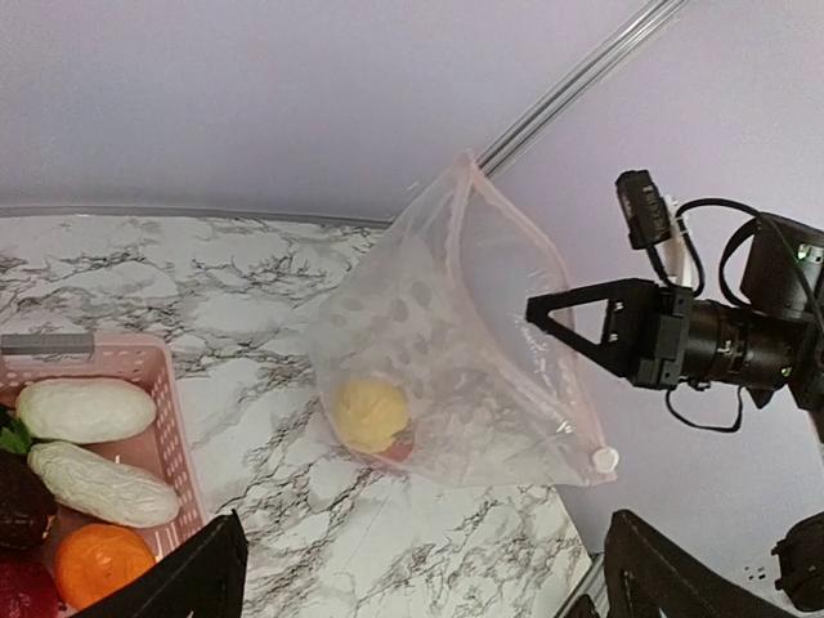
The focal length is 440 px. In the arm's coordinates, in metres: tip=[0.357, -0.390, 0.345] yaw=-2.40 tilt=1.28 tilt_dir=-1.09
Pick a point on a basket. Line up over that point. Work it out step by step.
Basket: pixel (138, 359)
Where the gripper would land: (176, 588)
Error right in the picture ≈ -0.092 m
Error up in the picture ≈ 0.166 m
Picture right, in the arm's axes = (cos(yaw), sin(yaw)) = (cos(-2.40), sin(-2.40)) = (-0.737, -0.675)
Picture up, in the arm's axes = (-sin(yaw), cos(yaw)) = (0.675, -0.737)
Move = error right × picture right + error up × picture up = -0.092 × (-0.737, -0.675) + 0.166 × (0.675, -0.737) = (0.180, -0.060) m
Goal = tip + move = (0.357, -0.390) + (0.180, -0.060) = (0.537, -0.450) m
Length of the move = √(0.180² + (-0.060)²) = 0.190 m
Lined up before the move (within 0.02 m)? 0.190 ≥ 0.02, so no
